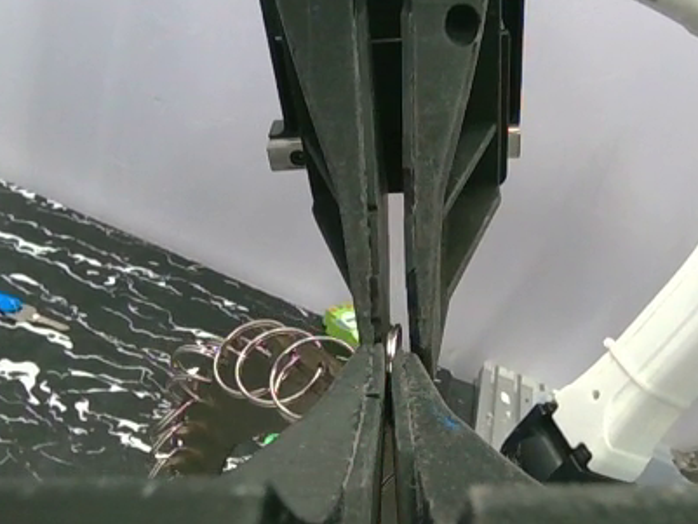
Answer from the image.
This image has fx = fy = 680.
Tell me how far it is between the surface at 40,345 and the surface at 192,42. Answer: 34.0 centimeters.
Tell me how far it is between the surface at 180,408 and the surface at 629,350. Answer: 34.8 centimeters.
Tell me how far it is between the surface at 439,96 and the surface at 258,120. Answer: 60.2 centimeters.
What distance is the surface at 258,120 from the camera at? Answer: 73.6 centimeters.
How far into the scene is the surface at 180,408, counting from the camera? Answer: 55.8 centimeters.
The surface at 439,96 vs the surface at 629,350: is the first one nearer the camera? True or false? Answer: True.
